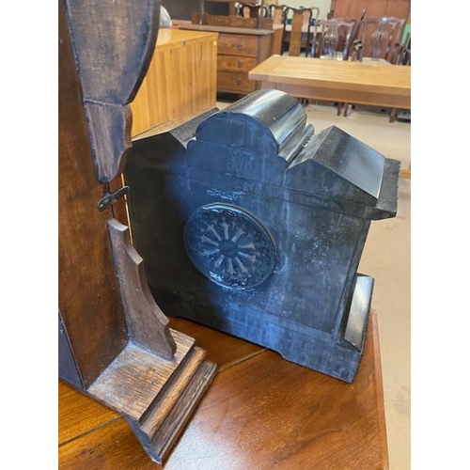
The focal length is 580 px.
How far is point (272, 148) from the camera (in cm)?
68.9
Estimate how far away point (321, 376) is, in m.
0.774
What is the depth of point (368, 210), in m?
0.681
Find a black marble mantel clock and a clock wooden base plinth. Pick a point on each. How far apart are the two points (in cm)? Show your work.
Black marble mantel clock: pixel (262, 226), depth ≈ 72.5 cm
Clock wooden base plinth: pixel (155, 391), depth ≈ 70.7 cm
Difference across the image ≈ 24.2 cm
Depth difference = 72.5 - 70.7 = 1.8 cm
Total distance = √(difference across the image² + depth difference²) = √(24.2² + 1.8²) = 24.3 cm
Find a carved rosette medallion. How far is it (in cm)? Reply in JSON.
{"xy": [229, 246], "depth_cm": 74.8}
